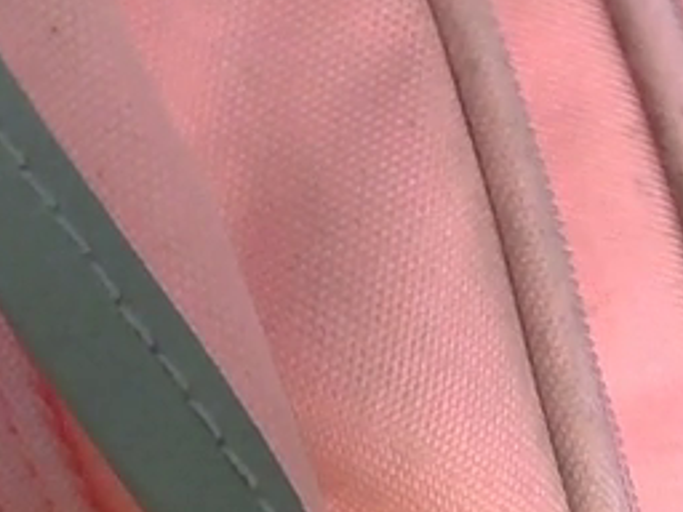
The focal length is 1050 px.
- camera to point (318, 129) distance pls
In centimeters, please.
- around 10.4 cm
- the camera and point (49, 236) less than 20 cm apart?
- yes
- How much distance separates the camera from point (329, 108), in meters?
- around 0.105 m
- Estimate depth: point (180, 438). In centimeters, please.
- around 7.1 cm
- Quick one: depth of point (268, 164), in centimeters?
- around 10.4 cm
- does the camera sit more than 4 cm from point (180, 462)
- yes
